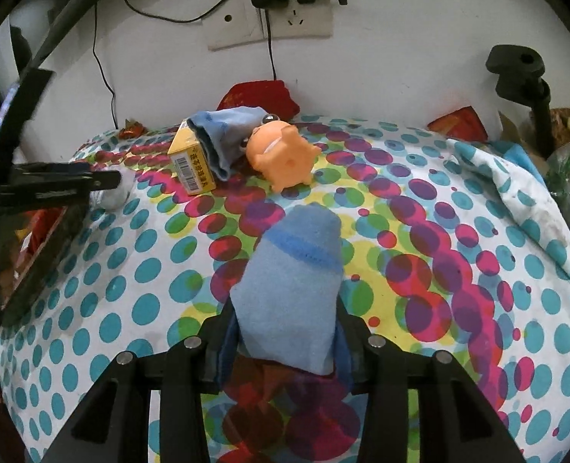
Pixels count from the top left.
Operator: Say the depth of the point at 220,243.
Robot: 16.5 cm
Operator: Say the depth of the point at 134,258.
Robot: 16.6 cm
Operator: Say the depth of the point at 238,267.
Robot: 15.1 cm
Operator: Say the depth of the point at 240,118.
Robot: 18.8 cm
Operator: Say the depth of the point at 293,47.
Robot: 22.9 cm
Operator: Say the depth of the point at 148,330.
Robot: 12.5 cm
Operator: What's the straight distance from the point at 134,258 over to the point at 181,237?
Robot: 4.7 cm
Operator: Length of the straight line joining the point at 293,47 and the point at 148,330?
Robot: 32.8 cm
